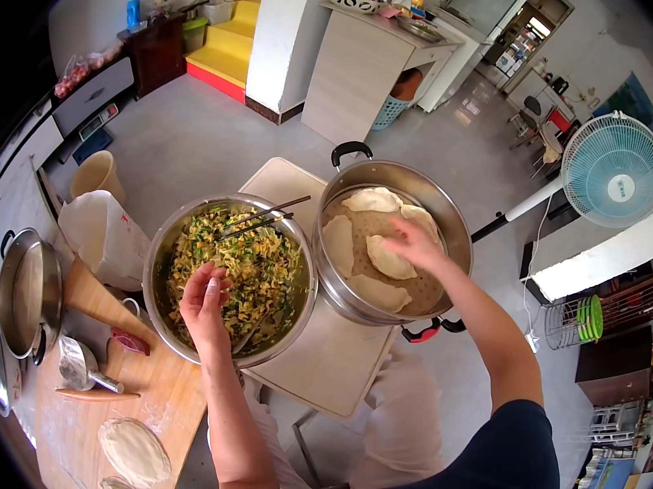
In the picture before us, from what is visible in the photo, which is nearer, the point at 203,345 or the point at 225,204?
the point at 203,345

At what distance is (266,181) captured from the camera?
0.629 meters

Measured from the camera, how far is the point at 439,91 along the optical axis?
153.7 cm

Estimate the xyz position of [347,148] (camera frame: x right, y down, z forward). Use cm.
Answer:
(4.1, -19.7, 48.5)

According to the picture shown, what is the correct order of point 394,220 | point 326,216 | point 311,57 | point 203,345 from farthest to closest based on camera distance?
point 311,57 → point 326,216 → point 394,220 → point 203,345

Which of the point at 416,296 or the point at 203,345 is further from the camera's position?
the point at 416,296

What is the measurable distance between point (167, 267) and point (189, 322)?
7.81 inches

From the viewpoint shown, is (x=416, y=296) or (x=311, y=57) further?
(x=311, y=57)

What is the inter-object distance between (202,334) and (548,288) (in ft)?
6.239

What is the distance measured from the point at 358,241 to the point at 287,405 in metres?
0.662

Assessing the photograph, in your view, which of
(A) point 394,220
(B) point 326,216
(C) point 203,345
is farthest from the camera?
(B) point 326,216

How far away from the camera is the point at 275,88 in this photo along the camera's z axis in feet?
3.652

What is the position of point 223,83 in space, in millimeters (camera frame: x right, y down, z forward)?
(-676, -1027, 1268)

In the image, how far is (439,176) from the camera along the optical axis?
1535mm

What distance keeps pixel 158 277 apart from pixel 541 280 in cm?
194.1

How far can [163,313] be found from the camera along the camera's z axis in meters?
0.372

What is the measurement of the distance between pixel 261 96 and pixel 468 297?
53.95 inches

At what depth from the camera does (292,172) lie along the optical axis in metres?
0.659

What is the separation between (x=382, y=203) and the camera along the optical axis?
21.21 inches

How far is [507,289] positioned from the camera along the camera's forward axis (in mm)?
1267

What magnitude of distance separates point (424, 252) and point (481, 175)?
172.7 centimetres

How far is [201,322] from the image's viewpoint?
0.984ft

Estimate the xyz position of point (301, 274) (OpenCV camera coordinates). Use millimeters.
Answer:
(-49, 59, 492)
